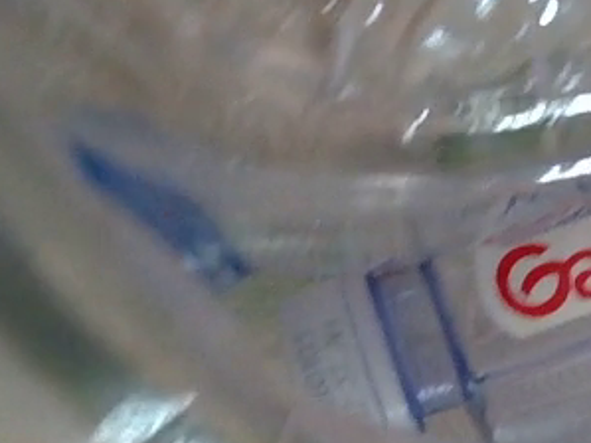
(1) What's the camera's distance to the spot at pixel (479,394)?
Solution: Somewhere near 5.4 in.
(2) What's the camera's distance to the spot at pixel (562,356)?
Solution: Somewhere near 5.4 in.
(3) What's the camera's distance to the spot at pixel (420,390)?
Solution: Somewhere near 5.6 in.
